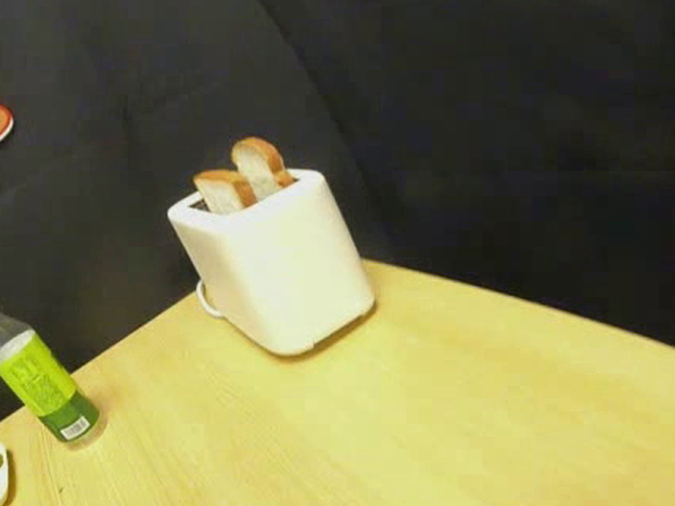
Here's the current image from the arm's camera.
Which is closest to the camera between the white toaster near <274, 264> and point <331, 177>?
The nearer one is the white toaster near <274, 264>.
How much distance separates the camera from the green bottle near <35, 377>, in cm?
Close to 41.9 centimetres.
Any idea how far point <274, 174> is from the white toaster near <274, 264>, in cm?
That's roughly 9.4 centimetres.
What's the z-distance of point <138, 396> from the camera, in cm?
Maybe 51.2 centimetres.
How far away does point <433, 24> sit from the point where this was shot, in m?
Point <433, 24> sits about 0.639 metres away.
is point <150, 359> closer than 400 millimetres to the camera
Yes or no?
no
